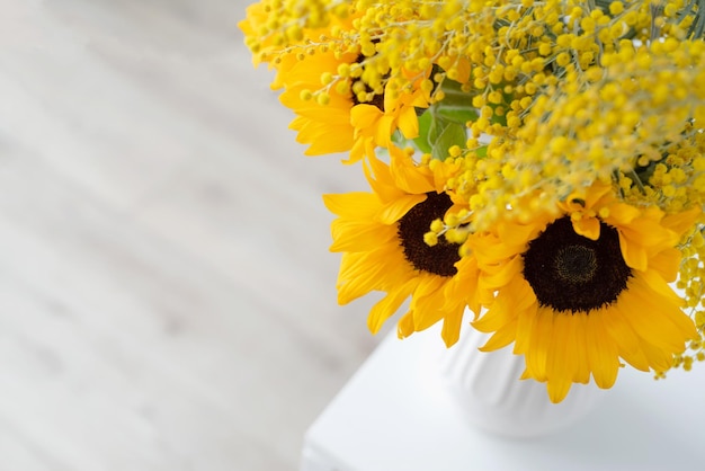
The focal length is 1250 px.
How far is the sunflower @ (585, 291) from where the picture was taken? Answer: 71.8 centimetres
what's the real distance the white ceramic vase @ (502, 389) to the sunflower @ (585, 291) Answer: 20.3 centimetres
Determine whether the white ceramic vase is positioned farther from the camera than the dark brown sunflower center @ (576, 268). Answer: yes
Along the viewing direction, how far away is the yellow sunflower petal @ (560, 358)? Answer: 70.7 centimetres
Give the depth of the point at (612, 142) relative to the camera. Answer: 58.4 centimetres
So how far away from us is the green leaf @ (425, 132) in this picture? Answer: 76.5 centimetres
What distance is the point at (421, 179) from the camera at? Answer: 70.0 centimetres
